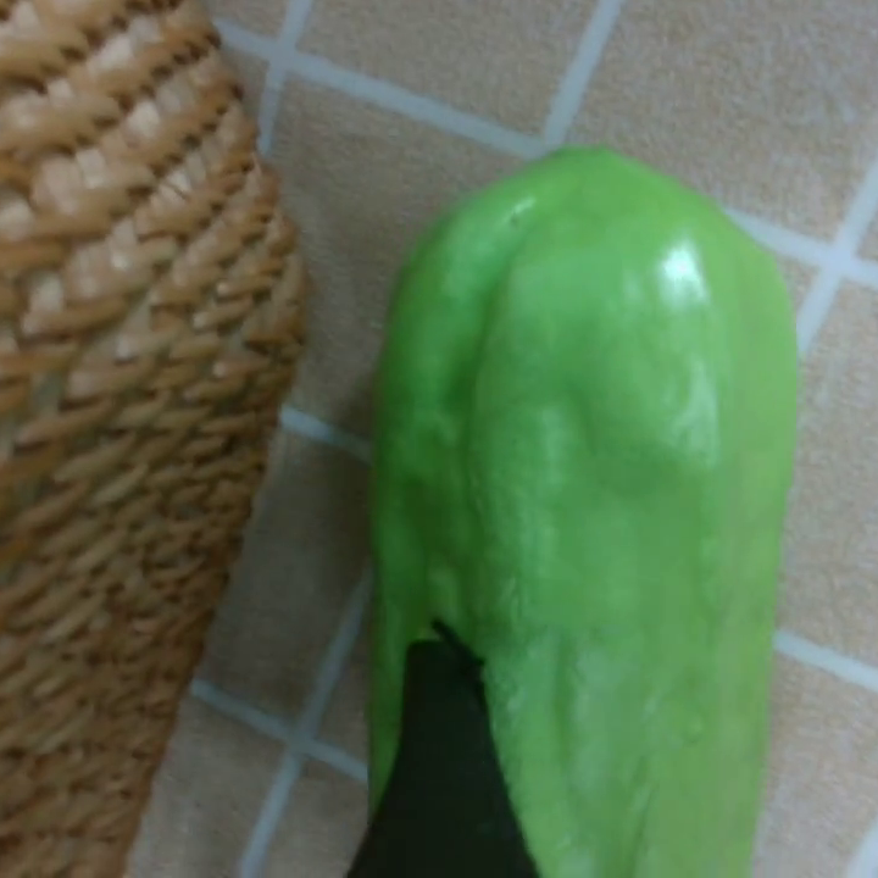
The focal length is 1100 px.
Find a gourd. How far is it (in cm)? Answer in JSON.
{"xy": [593, 488], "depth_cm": 10.4}
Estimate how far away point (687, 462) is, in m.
0.10
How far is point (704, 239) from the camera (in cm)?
10.4
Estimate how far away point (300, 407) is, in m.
0.16
